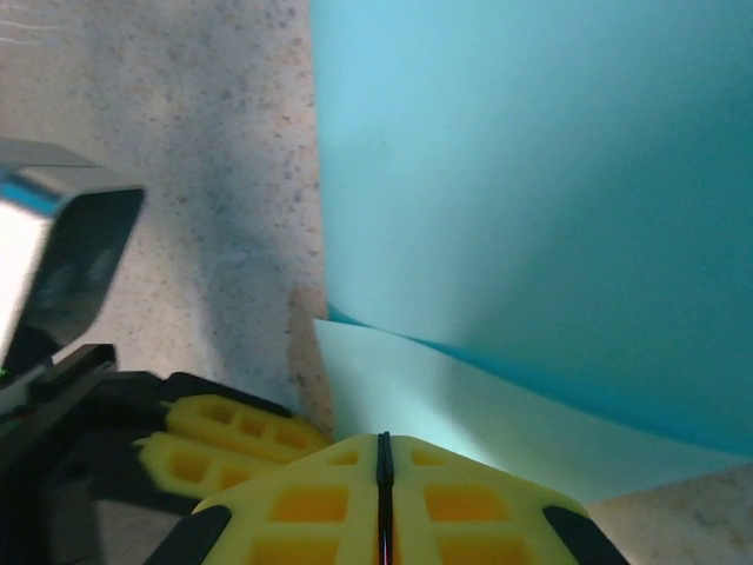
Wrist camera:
The Euclidean distance from the gripper fingertips to the paper at <393, 385> is 2.6 cm.
